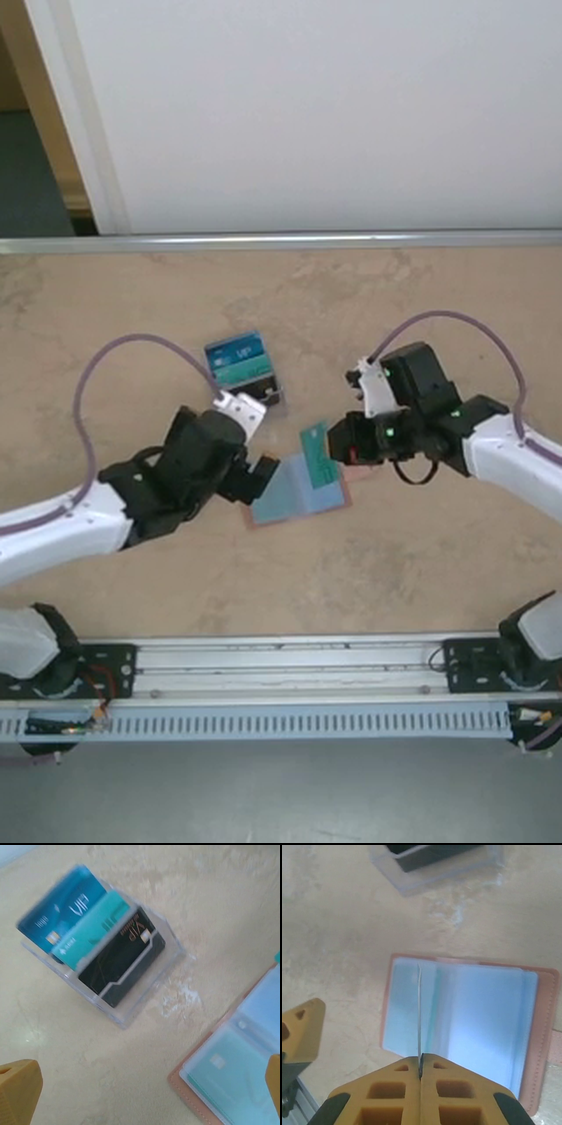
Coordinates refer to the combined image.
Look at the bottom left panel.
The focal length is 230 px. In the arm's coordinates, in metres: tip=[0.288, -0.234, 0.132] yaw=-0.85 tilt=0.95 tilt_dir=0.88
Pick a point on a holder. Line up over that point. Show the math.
Holder: pixel (198, 1090)
Spot straight below the gripper: (178, 1083)
Offset right in the image ≈ 0.016 m
Offset up in the image ≈ -0.005 m
Image right, in the arm's axes = (cos(yaw), sin(yaw)) = (cos(-0.85), sin(-0.85)) = (0.660, -0.751)
Image up, in the arm's axes = (-sin(yaw), cos(yaw)) = (0.751, 0.660)
Move = offset right * image right + offset up * image up = 0.016 * (0.660, -0.751) + (-0.005) * (0.751, 0.660) = (0.007, -0.015) m
Goal = tip + move = (0.288, -0.234) + (0.007, -0.015) = (0.295, -0.249) m
Length of the move = sqrt(0.007^2 + (-0.015)^2) = 0.017 m
Already lined up (within 0.02 m)? 0.017 < 0.02, so yes
